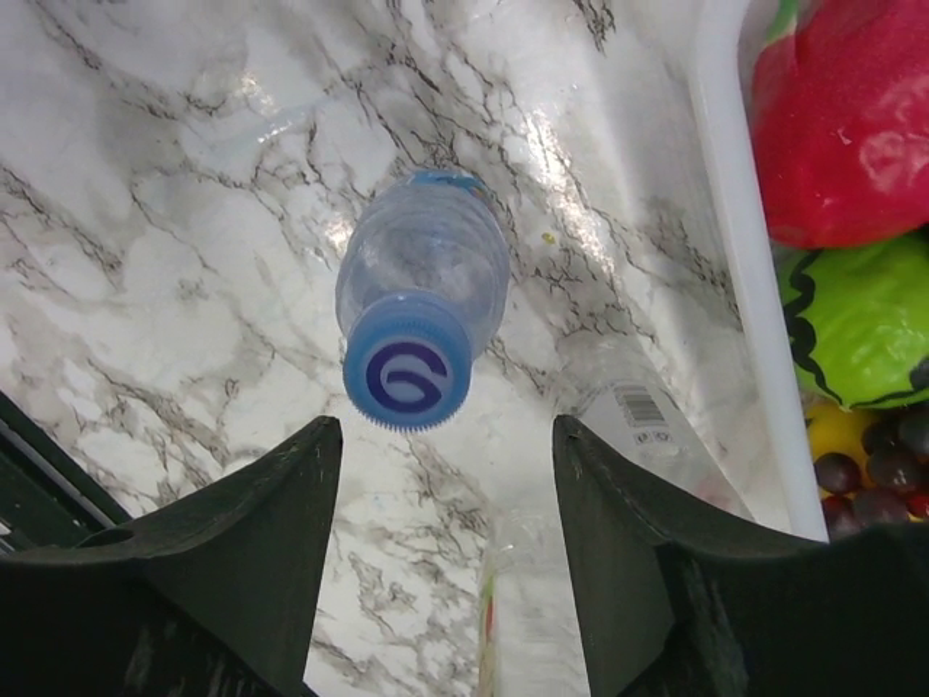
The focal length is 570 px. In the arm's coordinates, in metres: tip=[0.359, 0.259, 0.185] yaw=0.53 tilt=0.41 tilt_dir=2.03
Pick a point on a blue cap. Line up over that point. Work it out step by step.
Blue cap: pixel (408, 355)
Spot straight below the gripper: (445, 251)
Gap right in the picture ≈ -0.008 m
Gap up in the picture ≈ 0.024 m, after correcting for the viewing angle (in raw pixels, the point is below the landing spot)
Picture right, in the arm's axes = (cos(yaw), sin(yaw)) = (cos(0.53), sin(0.53)) = (0.863, 0.506)
Picture up, in the arm's axes = (-sin(yaw), cos(yaw)) = (-0.506, 0.863)
Move = gap right · picture right + gap up · picture up = -0.008 · (0.863, 0.506) + 0.024 · (-0.506, 0.863) = (-0.019, 0.017) m
Target = tip + move = (0.359, 0.259) + (-0.019, 0.017) = (0.340, 0.276) m
Length of the move = √((-0.019)² + 0.017²) = 0.025 m
Already lined up (within 0.02 m)? 0.025 ≥ 0.02, so no
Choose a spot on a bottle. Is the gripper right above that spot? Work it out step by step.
Bottle: pixel (424, 275)
Spot straight below the gripper: (445, 251)
Gap right in the picture ≈ -0.005 m
Gap up in the picture ≈ 0.029 m, after correcting for the viewing angle (in raw pixels, the point is below the landing spot)
Picture right, in the arm's axes = (cos(yaw), sin(yaw)) = (cos(0.53), sin(0.53)) = (0.863, 0.506)
Picture up, in the arm's axes = (-sin(yaw), cos(yaw)) = (-0.506, 0.863)
Move = gap right · picture right + gap up · picture up = -0.005 · (0.863, 0.506) + 0.029 · (-0.506, 0.863) = (-0.019, 0.022) m
Target = tip + move = (0.359, 0.259) + (-0.019, 0.022) = (0.340, 0.281) m
Length of the move = √((-0.019)² + 0.022²) = 0.029 m
Lined up (within 0.02 m)? 0.029 ≥ 0.02, so no
